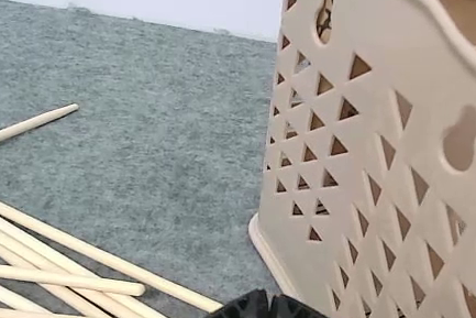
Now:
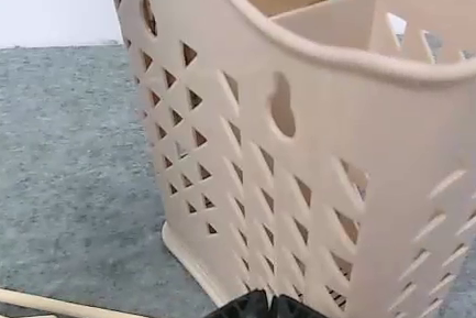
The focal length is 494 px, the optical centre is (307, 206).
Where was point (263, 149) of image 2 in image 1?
[418, 174]
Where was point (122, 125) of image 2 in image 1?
[222, 115]
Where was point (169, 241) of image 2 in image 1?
[255, 236]
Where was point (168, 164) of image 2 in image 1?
[286, 164]
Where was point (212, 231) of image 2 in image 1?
[314, 238]
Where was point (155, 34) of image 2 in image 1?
[324, 41]
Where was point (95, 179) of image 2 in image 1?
[191, 161]
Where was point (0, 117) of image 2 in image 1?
[112, 82]
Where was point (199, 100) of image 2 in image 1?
[354, 112]
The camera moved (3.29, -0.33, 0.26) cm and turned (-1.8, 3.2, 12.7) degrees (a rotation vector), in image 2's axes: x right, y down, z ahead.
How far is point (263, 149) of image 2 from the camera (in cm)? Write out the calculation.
Same point in image 1: (418, 174)
Lens distortion: small
Without the rotation = (418, 174) rotated by (1.8, -3.2, -12.7) degrees = (379, 138)
Parallax in x = 379 - 263 = 116 px
Pixels from centre = 379 - 307 = 72 px
Depth = (focal length × move right - pixels from centre × move ahead) / parallax = (494 × 3.29 - 72 × 0.26) / 116 = (1625.26 - 18.72) / 116 = 1606.54 / 116 = 13.8 cm
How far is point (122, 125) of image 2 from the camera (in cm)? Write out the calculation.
Same point in image 1: (222, 115)
Lens distortion: small
Without the rotation = (222, 115) rotated by (1.8, -3.2, -12.7) degrees = (173, 122)
Parallax in x = 173 - 122 = 51 px
Pixels from centre = 173 - 307 = -134 px
Depth = (focal length × move right - pixels from centre × move ahead) / parallax = (494 × 3.29 - (-134) × 0.26) / 51 = (1625.26 - (-34.84)) / 51 = 1660.1 / 51 = 32.6 cm
